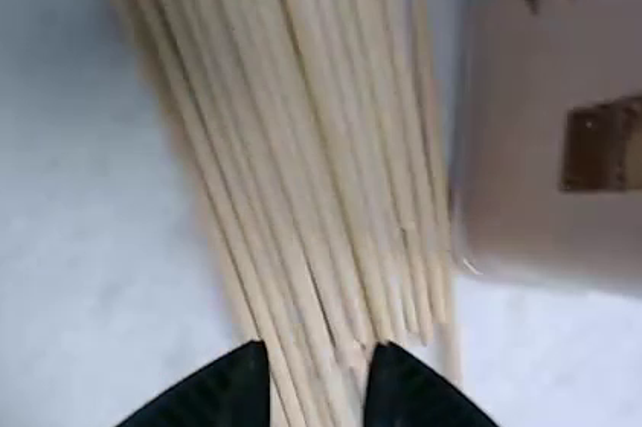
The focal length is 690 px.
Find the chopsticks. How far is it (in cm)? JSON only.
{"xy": [275, 138], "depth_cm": 22.2}
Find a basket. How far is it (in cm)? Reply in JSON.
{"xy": [625, 16], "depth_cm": 15.3}
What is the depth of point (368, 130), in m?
0.231
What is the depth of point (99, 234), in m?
0.212
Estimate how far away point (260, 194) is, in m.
0.222
